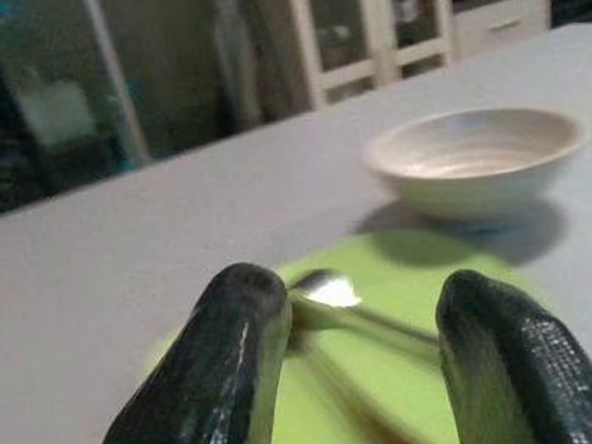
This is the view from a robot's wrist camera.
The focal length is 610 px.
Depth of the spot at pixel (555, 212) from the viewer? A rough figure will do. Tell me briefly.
Looks like 435 mm.
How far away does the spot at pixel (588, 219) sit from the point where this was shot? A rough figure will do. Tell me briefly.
Approximately 414 mm.
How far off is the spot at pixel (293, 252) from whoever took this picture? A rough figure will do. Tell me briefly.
462 mm from the camera.
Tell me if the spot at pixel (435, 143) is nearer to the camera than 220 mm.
Nope
